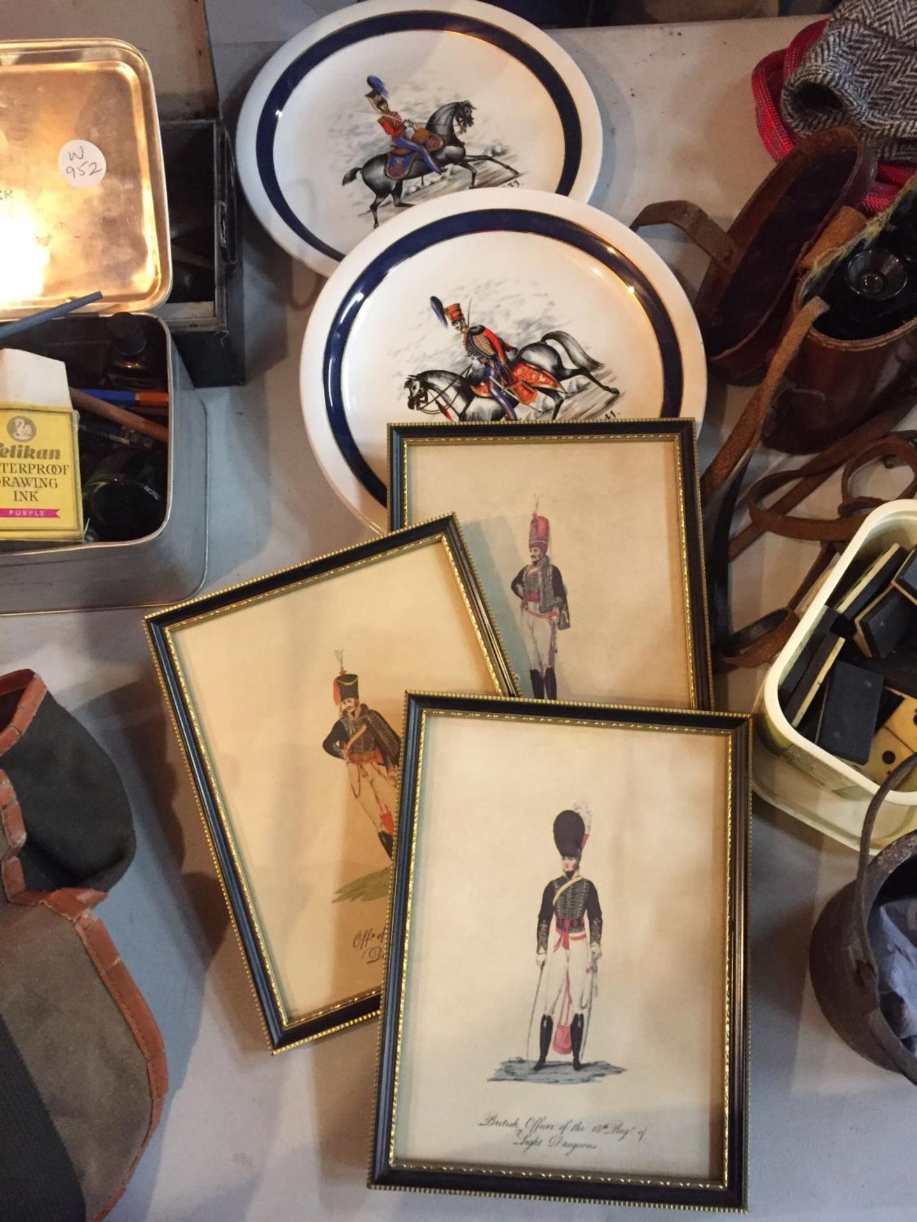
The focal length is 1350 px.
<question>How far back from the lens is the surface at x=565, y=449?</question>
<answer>Close to 79.1 centimetres.</answer>
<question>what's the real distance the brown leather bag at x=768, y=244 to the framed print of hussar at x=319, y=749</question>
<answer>Around 42.4 centimetres.</answer>
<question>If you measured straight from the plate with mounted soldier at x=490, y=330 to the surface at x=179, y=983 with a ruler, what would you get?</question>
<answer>approx 43.8 centimetres</answer>
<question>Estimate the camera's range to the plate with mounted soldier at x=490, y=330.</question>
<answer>Around 85.3 centimetres.</answer>
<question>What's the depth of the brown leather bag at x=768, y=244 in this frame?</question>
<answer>I'd estimate 85.1 centimetres.</answer>
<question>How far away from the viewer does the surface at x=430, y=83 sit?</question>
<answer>Somewhere near 91.5 centimetres.</answer>
